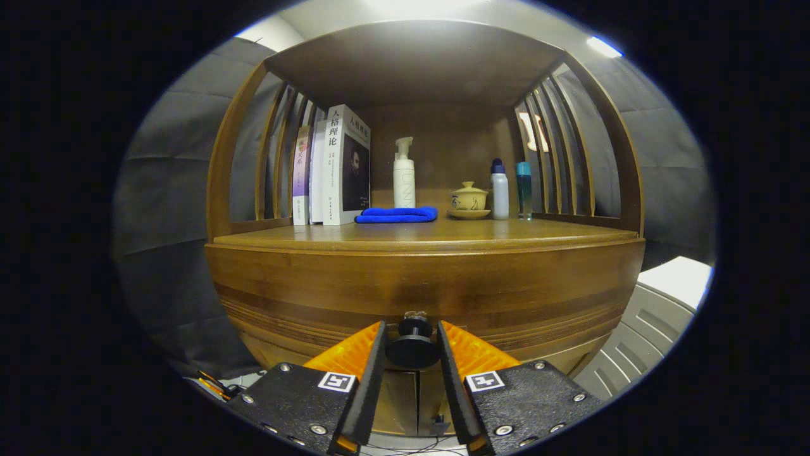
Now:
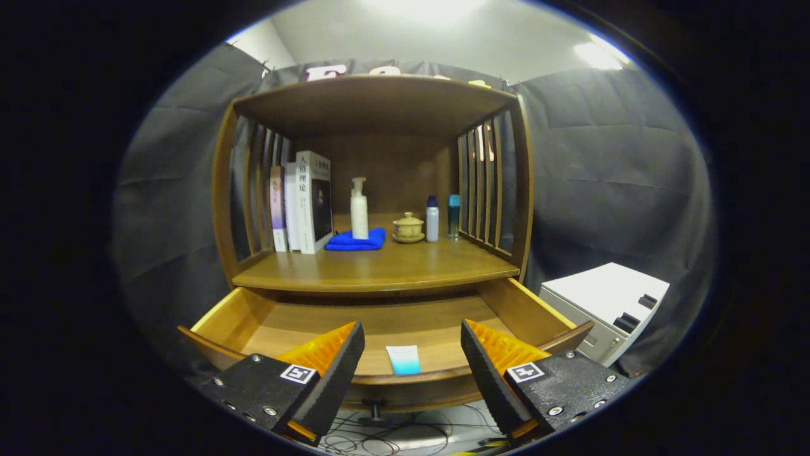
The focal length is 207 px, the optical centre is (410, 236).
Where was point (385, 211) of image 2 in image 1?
[437, 186]
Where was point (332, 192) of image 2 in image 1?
[372, 165]
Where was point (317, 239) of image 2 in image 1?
[347, 209]
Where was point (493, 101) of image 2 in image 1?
[544, 52]
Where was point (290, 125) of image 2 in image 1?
[325, 91]
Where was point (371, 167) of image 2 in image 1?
[419, 137]
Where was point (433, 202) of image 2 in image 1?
[498, 168]
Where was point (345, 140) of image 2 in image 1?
[388, 110]
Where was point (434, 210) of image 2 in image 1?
[501, 176]
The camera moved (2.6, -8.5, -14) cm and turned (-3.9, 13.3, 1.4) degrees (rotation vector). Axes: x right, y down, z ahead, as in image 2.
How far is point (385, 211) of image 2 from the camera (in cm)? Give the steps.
In image 1: (437, 186)
Lens distortion: too large to triangulate
Depth by eye ~ 62.8 cm
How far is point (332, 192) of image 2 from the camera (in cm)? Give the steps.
In image 1: (372, 165)
Lens distortion: too large to triangulate
Depth by eye ~ 58.5 cm
